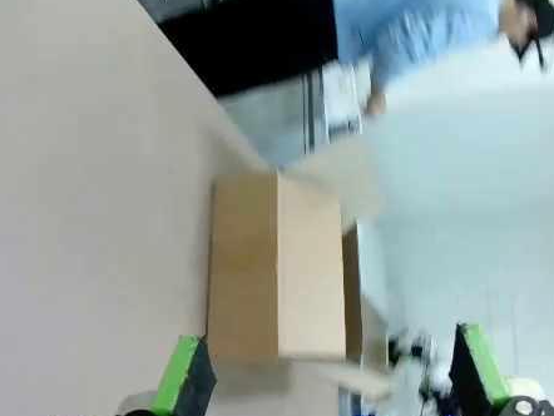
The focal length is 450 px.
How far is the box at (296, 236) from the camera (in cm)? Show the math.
Actual size ≈ 27.7 cm
Edges: (292, 358), (299, 163)
Size in pixels = √((299 - 292)² + (358 - 163)²) = 195 px
Depth = focal length · actual size / size in pixels = 450 · 27.7 / 195 = 63.9 cm
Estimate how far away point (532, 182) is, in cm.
293.2
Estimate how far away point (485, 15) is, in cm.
123.8
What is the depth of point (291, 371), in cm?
84.0
